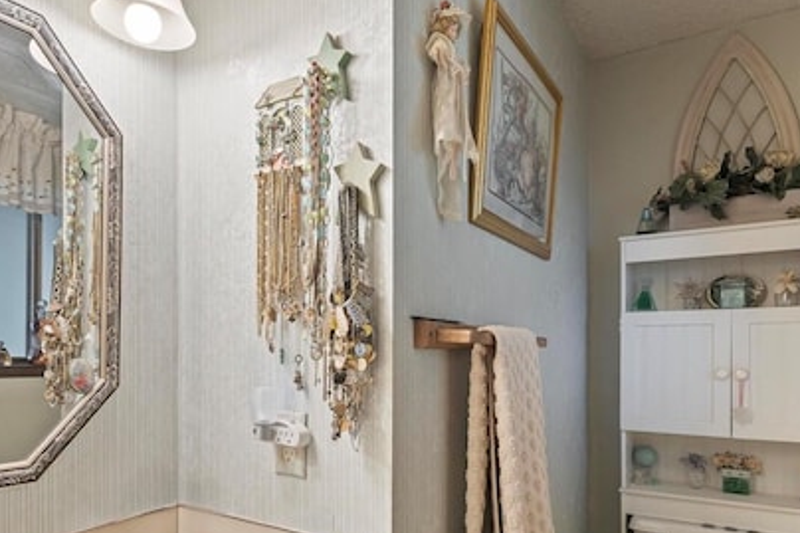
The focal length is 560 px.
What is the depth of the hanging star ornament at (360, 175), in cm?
94.4
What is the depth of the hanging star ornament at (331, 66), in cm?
98.1
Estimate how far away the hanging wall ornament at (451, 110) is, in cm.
101.5
